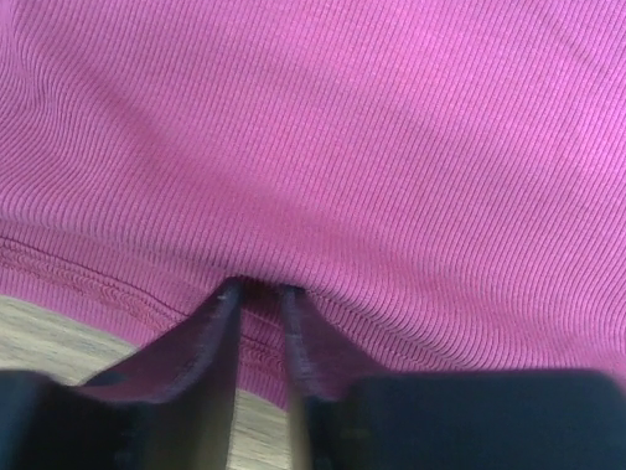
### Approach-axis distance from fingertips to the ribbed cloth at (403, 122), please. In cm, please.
The ribbed cloth at (403, 122): 3.1 cm.

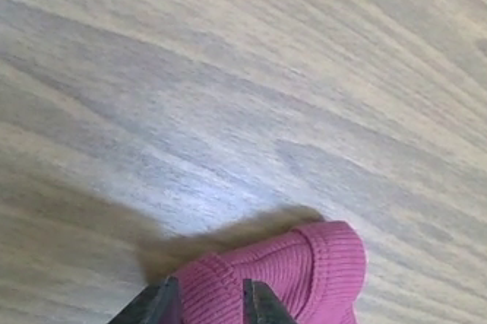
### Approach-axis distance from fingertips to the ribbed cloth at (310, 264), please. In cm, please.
The ribbed cloth at (310, 264): 2.6 cm.

